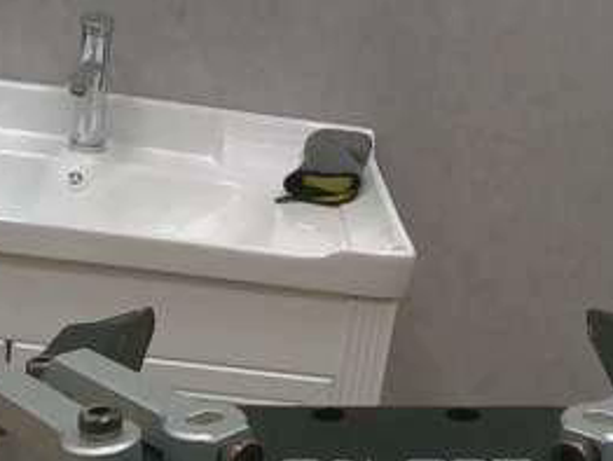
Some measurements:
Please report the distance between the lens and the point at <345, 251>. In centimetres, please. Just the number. 77.8
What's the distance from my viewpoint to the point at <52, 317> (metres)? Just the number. 0.794
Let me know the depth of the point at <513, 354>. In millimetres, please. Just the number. 1278
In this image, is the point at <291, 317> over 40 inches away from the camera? No.
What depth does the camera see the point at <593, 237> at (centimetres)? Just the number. 122.5
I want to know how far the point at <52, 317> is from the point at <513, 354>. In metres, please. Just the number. 0.701
